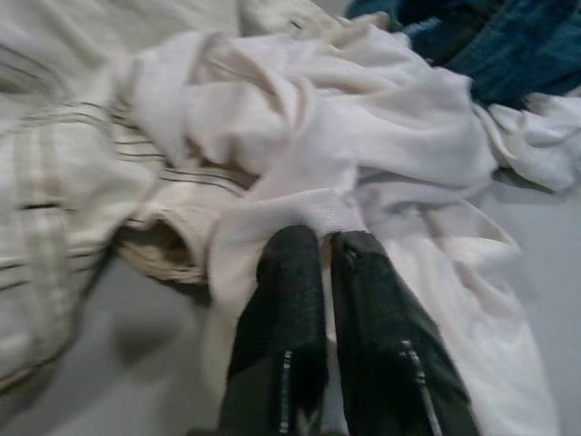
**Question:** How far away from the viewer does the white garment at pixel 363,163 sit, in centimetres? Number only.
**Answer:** 13.1

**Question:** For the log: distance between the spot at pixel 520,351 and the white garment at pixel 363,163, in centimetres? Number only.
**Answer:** 9.3

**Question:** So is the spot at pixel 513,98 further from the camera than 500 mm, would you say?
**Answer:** No.

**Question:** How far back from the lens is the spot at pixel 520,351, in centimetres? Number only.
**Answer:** 13.8

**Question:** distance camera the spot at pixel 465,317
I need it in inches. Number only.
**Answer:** 5.3

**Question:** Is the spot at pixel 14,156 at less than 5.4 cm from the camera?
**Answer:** No.

